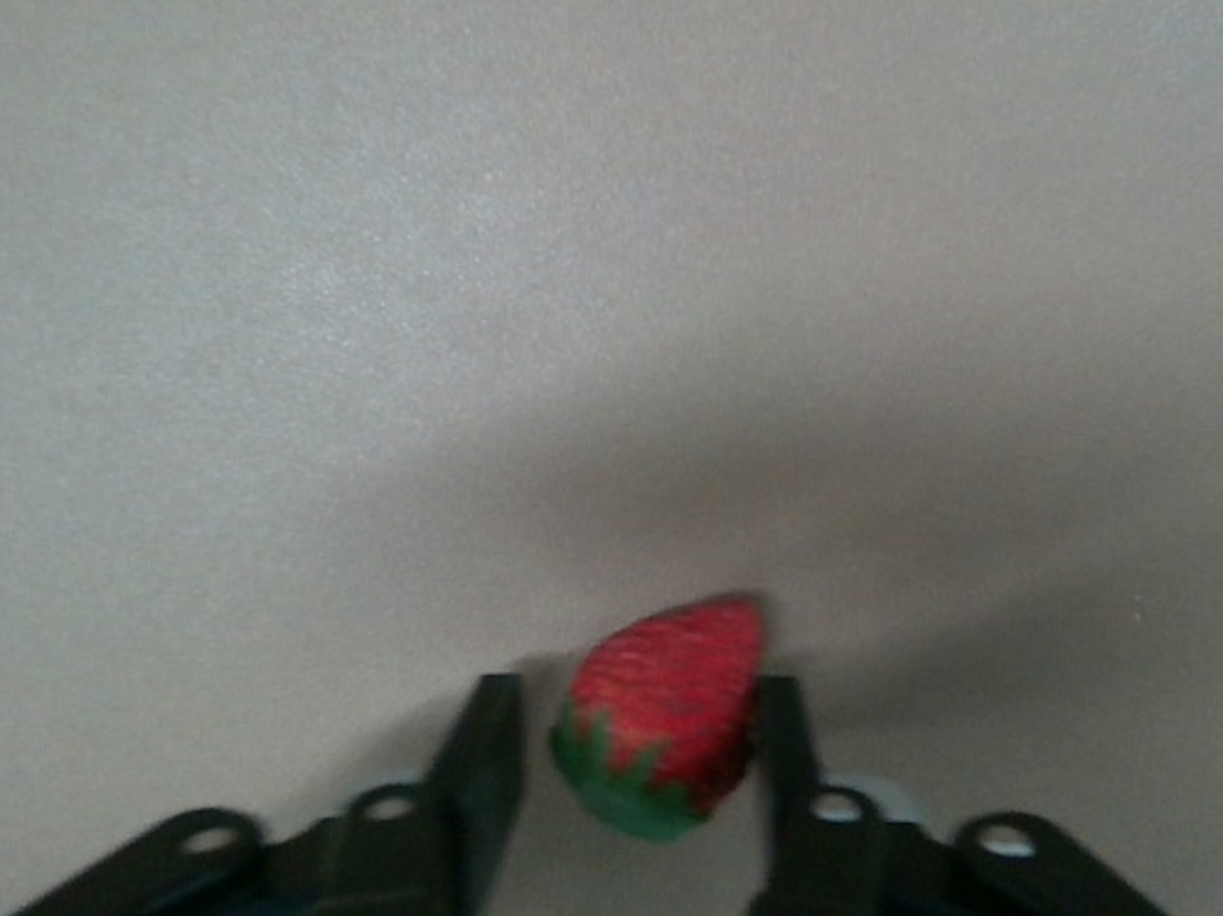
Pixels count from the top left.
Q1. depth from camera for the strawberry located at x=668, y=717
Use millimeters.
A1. Looks like 141 millimeters.

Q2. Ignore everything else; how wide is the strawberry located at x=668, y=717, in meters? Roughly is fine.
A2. That'd be about 0.03 meters.

